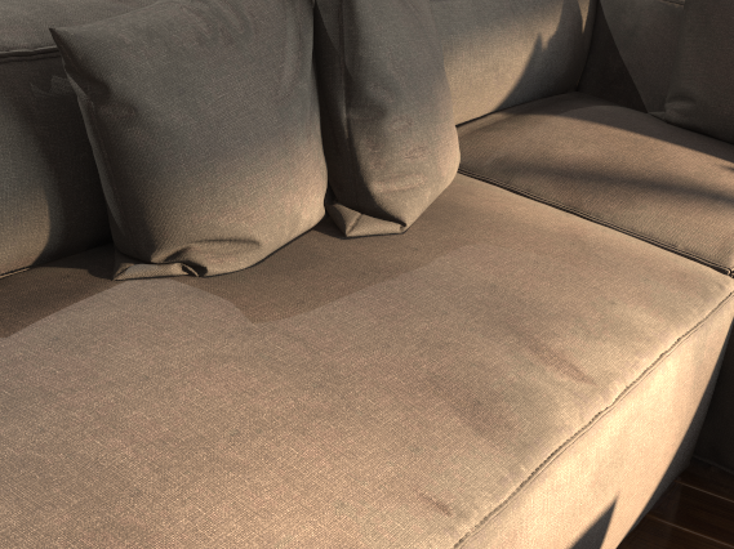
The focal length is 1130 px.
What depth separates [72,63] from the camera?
134cm

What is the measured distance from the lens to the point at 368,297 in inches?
58.1

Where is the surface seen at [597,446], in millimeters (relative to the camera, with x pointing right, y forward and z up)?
(285, 1389, -213)

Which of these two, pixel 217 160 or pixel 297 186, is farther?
pixel 297 186

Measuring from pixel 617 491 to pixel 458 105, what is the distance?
100 centimetres

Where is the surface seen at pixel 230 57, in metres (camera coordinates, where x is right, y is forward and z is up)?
(-0.17, 1.47, 0.28)

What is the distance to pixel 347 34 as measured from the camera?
5.25 ft

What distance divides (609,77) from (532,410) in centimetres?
157

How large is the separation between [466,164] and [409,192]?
1.51ft

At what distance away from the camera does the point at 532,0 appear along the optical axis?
2452 millimetres

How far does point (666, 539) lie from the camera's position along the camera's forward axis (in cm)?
181

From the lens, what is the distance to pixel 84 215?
1.51 m

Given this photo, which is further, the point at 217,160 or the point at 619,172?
the point at 619,172

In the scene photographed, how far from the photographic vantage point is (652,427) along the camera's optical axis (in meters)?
1.56

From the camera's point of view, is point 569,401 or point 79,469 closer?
point 79,469

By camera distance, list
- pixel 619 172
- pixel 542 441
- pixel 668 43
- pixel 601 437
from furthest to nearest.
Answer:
pixel 668 43, pixel 619 172, pixel 601 437, pixel 542 441

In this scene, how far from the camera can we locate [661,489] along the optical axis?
1775 mm

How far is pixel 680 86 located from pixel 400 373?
1397 millimetres

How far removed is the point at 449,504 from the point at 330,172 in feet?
2.24

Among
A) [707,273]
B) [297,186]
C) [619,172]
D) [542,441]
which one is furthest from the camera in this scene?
[619,172]

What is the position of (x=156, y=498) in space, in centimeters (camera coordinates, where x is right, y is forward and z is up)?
(-19, 108, -20)

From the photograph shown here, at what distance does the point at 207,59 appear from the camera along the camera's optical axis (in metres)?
1.44

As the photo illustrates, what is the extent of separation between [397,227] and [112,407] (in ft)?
2.01
